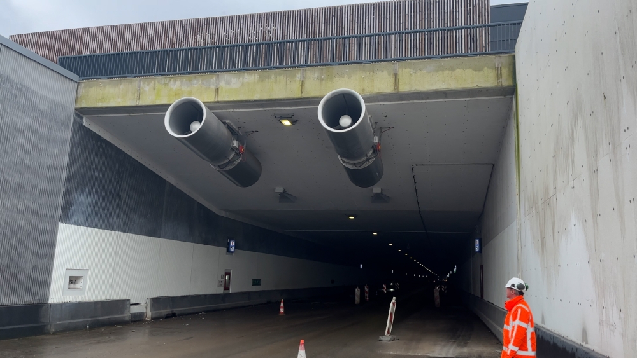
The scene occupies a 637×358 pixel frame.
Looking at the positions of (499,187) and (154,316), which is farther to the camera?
(154,316)

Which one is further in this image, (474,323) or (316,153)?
(474,323)

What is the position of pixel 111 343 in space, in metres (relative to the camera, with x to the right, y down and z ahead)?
(-4.42, 3.52, 10.16)

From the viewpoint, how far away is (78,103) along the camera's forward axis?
1216 cm

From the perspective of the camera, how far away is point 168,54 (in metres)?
13.2

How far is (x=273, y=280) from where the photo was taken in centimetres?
2438

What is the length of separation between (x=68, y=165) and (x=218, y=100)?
4.11 metres

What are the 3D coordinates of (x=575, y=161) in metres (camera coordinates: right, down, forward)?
(2.85, -0.20, 5.29)

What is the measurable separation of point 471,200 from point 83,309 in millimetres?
12228

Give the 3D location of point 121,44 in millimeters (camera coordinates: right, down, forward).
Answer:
(-7466, -5114, 18047)

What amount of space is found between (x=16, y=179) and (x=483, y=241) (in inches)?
574

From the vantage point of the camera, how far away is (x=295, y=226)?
2400 centimetres

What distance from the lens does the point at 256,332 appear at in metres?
12.7

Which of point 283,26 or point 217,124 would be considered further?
point 283,26

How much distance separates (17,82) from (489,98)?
33.9 ft

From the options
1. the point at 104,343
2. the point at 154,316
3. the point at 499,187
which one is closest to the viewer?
the point at 104,343

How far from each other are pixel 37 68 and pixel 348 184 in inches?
360

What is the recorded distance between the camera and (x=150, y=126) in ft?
41.9

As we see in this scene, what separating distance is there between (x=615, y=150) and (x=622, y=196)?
429mm

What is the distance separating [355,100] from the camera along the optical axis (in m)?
9.97

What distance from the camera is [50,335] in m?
10.8

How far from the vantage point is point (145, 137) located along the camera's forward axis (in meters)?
13.4

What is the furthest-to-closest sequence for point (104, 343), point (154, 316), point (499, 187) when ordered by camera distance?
point (154, 316)
point (499, 187)
point (104, 343)
